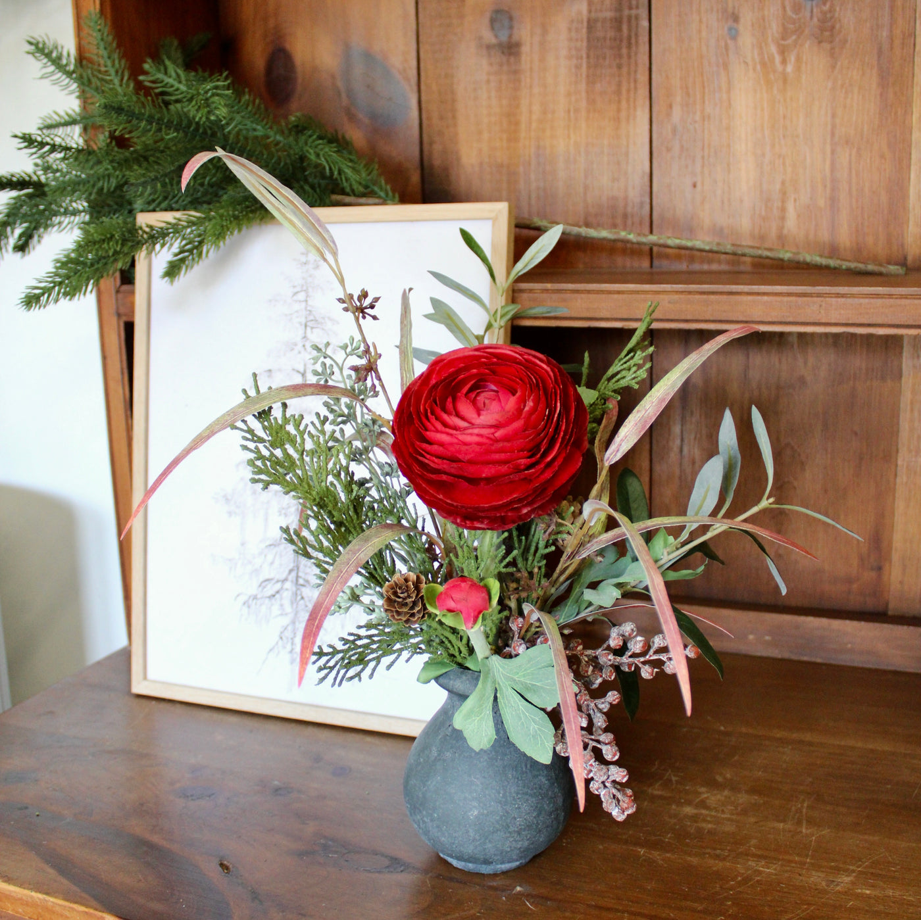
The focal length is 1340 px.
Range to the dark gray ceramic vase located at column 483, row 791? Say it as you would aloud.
seven hundred forty-four millimetres
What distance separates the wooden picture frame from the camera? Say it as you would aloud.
nine hundred sixty-nine millimetres
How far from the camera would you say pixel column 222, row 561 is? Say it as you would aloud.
nine hundred fifty-one millimetres
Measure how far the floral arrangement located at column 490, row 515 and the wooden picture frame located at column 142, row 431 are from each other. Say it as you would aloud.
three hundred ninety-one millimetres
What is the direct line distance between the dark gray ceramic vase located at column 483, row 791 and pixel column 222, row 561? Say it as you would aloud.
two hundred ninety-seven millimetres
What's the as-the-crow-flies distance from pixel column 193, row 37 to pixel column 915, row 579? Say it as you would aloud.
six hundred sixty-two millimetres
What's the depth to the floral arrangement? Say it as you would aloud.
six hundred sixty-nine millimetres
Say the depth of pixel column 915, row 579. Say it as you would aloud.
nine hundred fifty-six millimetres
